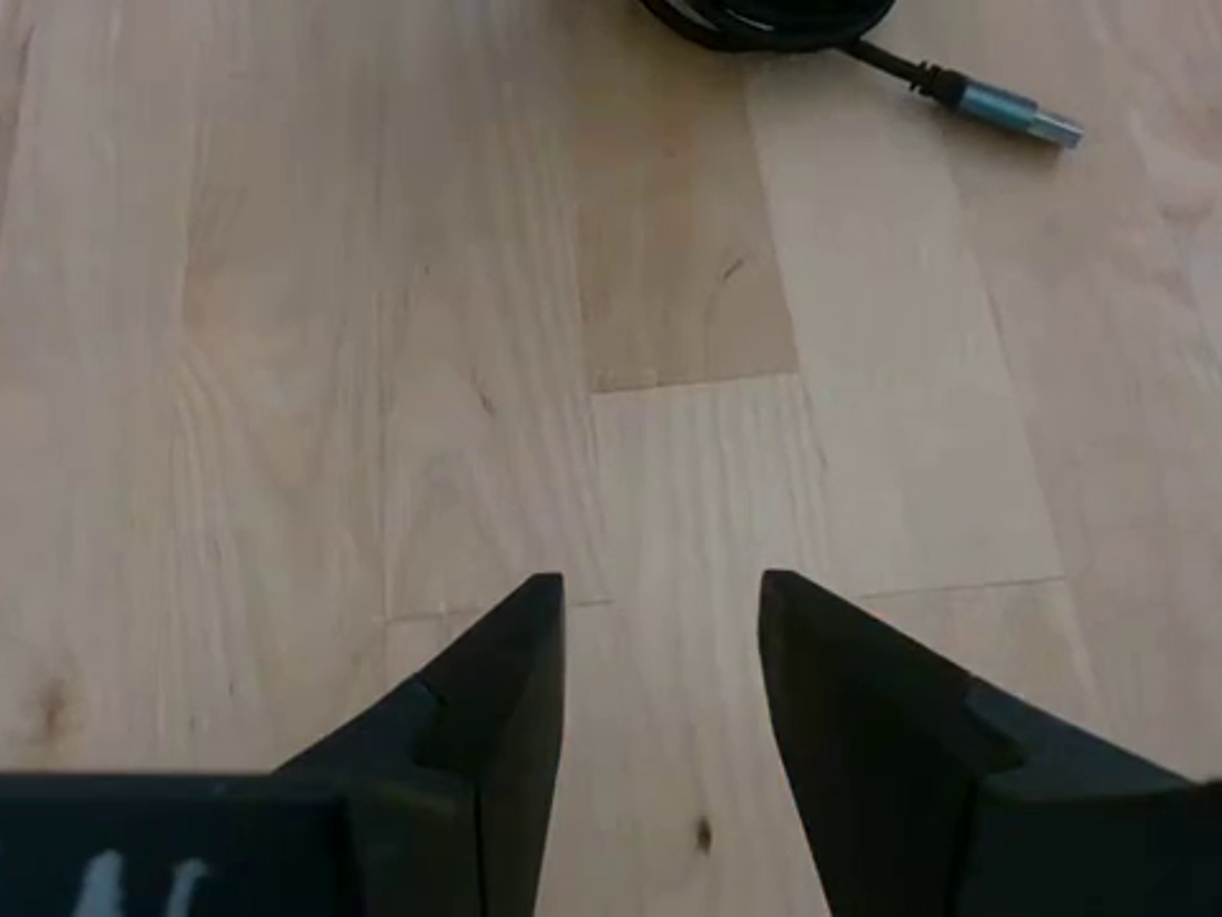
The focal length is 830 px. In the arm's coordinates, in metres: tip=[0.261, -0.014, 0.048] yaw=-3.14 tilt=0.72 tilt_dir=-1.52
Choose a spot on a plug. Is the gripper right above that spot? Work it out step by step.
Plug: pixel (1011, 113)
Going straight down, the gripper lands at: (645, 656)
Offset right in the picture ≈ 0.090 m
Offset up in the picture ≈ 0.126 m
Picture right, in the arm's axes = (cos(yaw), sin(yaw)) = (cos(-3.14), sin(-3.14)) = (-1.000, -0.002)
Picture up, in the arm's axes = (-sin(yaw), cos(yaw)) = (0.002, -1.000)
Move = offset right × picture right + offset up × picture up = 0.090 × (-1.000, -0.002) + 0.126 × (0.002, -1.000) = (-0.090, -0.126) m
Target = tip + move = (0.261, -0.014) + (-0.090, -0.126) = (0.171, -0.140) m
Length of the move = √((-0.090)² + (-0.126)²) = 0.155 m
Lined up (within 0.02 m)? 0.155 ≥ 0.02, so no
